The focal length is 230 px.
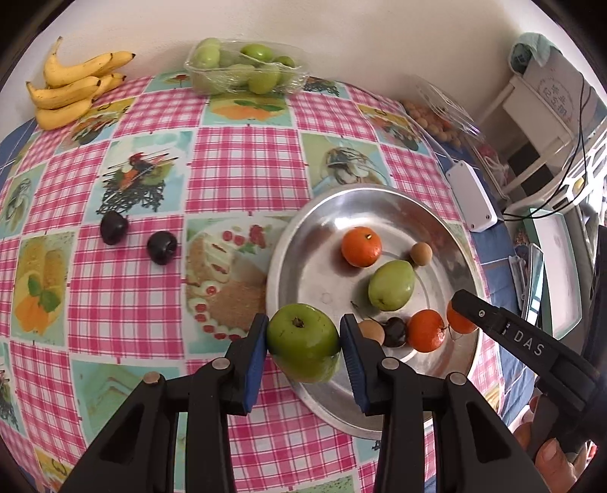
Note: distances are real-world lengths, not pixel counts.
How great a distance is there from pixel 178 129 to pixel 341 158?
0.206 meters

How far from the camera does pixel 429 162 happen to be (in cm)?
32.7

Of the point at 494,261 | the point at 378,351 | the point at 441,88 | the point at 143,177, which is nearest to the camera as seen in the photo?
the point at 378,351

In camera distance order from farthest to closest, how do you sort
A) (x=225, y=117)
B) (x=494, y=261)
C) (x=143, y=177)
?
(x=494, y=261) > (x=225, y=117) > (x=143, y=177)

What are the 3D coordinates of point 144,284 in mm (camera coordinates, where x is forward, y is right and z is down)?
(160, -130, 20)

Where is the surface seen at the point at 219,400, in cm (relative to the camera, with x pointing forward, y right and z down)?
(6.2, -2.7, 4.5)

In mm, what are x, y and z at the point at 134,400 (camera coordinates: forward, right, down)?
(53, -57, 47)

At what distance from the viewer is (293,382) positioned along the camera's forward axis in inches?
5.31

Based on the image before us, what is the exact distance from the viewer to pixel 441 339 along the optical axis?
174mm

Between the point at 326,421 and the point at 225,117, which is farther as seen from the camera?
the point at 225,117

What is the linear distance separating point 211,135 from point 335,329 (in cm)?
24.8

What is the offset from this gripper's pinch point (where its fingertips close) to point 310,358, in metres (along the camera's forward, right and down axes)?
(-0.028, 0.004, 0.011)

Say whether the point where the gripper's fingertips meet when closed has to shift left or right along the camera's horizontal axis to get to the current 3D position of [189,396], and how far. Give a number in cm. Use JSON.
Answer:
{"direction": "left", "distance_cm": 3.7}

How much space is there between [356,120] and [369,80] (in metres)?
0.172

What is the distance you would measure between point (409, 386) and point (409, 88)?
1.827ft

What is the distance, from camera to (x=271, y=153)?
0.787 ft

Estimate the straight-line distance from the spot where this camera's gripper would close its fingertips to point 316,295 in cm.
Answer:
6.6

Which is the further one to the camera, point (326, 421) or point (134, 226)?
point (134, 226)

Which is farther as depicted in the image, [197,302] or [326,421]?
[197,302]

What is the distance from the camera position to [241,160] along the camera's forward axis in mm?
226

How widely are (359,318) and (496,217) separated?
0.283 metres

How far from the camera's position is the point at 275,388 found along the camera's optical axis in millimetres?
160

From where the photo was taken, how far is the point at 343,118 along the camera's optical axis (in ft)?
0.983

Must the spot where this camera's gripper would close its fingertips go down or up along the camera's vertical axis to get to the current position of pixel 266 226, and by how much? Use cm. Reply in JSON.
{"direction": "up", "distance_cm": 6.6}

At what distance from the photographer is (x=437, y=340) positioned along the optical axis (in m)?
0.173

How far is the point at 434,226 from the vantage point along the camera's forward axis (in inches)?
9.16

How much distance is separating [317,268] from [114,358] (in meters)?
0.195
